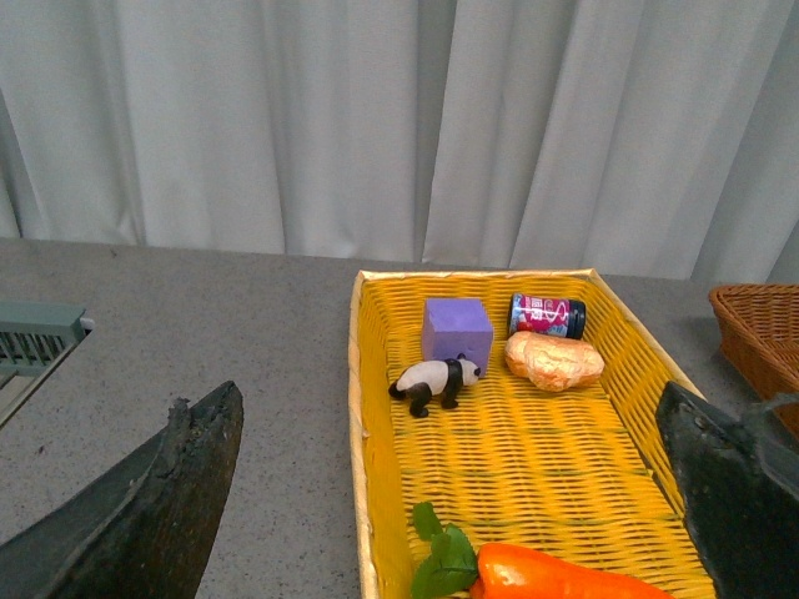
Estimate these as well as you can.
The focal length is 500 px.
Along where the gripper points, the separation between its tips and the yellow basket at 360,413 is two hundred eight millimetres.
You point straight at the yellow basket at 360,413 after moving thirty-nine millimetres left and one hundred ninety-two millimetres down.
